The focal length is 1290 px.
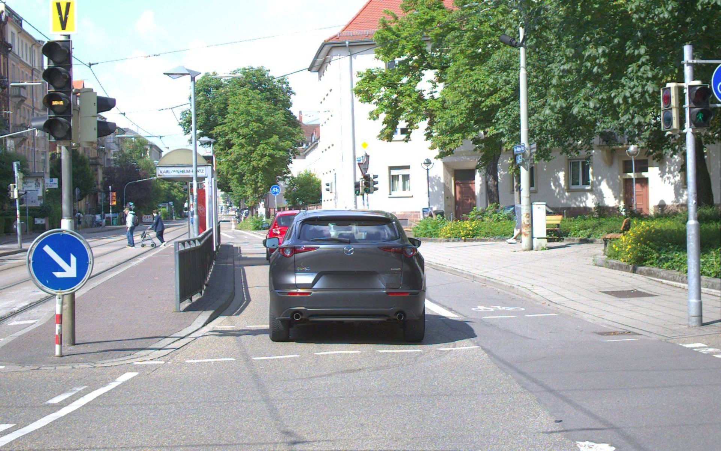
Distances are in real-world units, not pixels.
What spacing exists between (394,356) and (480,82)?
36442mm

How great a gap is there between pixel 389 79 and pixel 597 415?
2111 inches

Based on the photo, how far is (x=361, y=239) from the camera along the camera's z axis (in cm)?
1376

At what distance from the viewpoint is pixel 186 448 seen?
829cm

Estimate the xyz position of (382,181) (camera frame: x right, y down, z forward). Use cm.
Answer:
(104, -172, 5612)

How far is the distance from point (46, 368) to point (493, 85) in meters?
37.1

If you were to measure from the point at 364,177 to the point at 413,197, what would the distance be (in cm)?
288

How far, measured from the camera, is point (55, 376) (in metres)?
11.9

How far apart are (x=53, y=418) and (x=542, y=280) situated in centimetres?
1610

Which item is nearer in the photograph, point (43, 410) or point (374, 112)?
point (43, 410)

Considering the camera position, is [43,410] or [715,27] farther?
[715,27]

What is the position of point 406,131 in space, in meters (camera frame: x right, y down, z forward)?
(2.34, -4.32, 62.70)

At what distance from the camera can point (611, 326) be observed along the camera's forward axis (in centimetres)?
1697

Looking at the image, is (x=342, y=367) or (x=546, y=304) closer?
(x=342, y=367)

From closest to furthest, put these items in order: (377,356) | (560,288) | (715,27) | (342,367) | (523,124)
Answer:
(342,367)
(377,356)
(715,27)
(560,288)
(523,124)

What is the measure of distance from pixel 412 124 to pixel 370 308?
55476mm

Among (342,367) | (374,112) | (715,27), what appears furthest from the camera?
(374,112)

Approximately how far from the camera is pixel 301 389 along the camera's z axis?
10854mm

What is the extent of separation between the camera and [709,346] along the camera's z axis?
14.0 m

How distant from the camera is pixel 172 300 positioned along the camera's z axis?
19595 mm

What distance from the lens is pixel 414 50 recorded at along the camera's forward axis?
60891 mm

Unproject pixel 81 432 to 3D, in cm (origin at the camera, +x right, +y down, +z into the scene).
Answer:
(-192, 146, 895)

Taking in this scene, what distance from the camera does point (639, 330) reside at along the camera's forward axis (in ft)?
53.7
